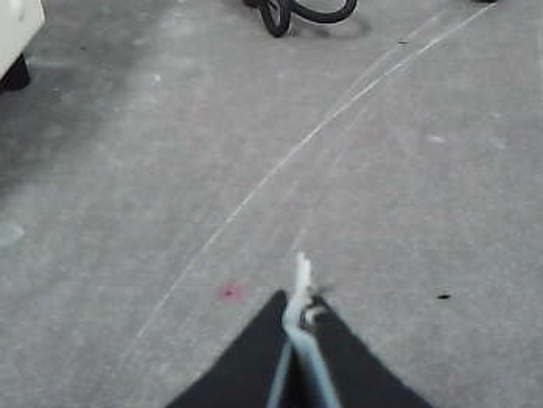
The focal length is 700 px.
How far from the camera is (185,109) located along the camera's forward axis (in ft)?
1.375

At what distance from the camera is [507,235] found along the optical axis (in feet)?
1.028

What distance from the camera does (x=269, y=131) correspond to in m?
0.395

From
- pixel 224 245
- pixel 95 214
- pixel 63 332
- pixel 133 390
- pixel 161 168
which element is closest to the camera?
pixel 133 390

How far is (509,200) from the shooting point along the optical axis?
0.334 m

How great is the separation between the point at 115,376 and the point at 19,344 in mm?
44

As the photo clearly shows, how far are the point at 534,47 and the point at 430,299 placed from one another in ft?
0.828

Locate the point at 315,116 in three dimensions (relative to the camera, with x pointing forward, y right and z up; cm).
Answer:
(40.7, 2.5, 5.1)

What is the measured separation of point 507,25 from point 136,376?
36.7cm

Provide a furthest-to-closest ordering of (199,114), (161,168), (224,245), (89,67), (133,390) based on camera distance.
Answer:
(89,67) > (199,114) > (161,168) > (224,245) > (133,390)

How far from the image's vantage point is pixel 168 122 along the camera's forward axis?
1.339 ft

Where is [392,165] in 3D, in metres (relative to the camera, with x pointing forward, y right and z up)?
(0.362, 0.063, 0.020)

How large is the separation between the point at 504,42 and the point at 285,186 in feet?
0.711

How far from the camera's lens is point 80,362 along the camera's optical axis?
0.891ft

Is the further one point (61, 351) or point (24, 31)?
point (24, 31)

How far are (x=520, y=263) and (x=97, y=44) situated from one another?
1.099ft

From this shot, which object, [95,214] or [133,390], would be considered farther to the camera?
[95,214]

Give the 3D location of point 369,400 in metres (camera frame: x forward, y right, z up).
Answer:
(0.088, 0.012, -0.025)

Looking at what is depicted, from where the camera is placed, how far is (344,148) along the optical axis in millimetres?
376

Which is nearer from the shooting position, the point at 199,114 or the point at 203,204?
the point at 203,204

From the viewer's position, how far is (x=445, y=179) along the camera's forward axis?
1.145 feet

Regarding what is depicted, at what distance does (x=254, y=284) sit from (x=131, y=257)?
58mm

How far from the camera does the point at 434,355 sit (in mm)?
264
